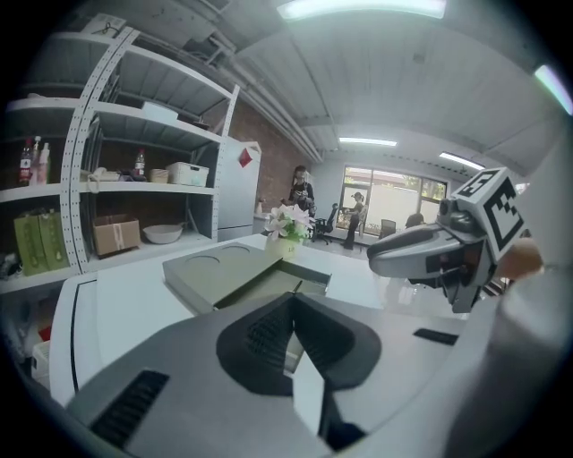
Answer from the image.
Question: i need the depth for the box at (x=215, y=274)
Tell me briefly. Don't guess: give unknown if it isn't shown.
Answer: 0.24 m, roughly.

